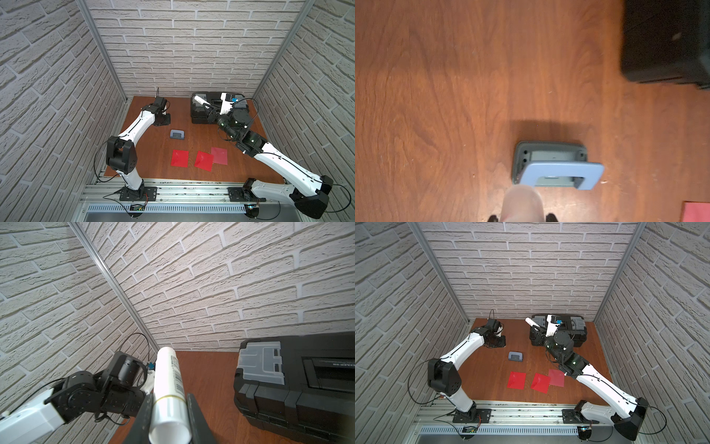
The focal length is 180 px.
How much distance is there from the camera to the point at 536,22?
0.255 meters

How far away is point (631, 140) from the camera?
0.292m

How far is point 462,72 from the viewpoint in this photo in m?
0.231

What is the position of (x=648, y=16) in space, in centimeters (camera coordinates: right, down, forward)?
(14.1, -10.7, 23.1)

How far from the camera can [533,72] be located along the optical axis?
255 millimetres

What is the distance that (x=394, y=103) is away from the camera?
208 millimetres

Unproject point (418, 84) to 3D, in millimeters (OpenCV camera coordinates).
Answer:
(-144, -31, 218)

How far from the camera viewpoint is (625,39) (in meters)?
0.278

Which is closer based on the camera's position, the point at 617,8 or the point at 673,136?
the point at 617,8

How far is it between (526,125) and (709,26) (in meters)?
0.201

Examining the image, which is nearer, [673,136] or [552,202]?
[552,202]

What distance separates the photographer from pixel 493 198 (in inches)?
9.26

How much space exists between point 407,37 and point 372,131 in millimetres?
116

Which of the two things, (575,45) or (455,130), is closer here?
(455,130)

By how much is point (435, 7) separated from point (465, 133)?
15.6 cm

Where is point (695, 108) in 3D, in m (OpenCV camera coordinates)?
(0.278, -0.003, 0.320)

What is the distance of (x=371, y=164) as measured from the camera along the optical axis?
0.651ft

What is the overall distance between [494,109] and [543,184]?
118 millimetres

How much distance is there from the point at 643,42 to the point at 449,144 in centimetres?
27.6

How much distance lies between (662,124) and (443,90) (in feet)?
1.133

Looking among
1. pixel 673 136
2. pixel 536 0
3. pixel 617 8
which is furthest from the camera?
pixel 673 136

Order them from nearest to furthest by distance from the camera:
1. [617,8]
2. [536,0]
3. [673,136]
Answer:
[536,0]
[617,8]
[673,136]

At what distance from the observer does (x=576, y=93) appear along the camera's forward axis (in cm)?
26.9
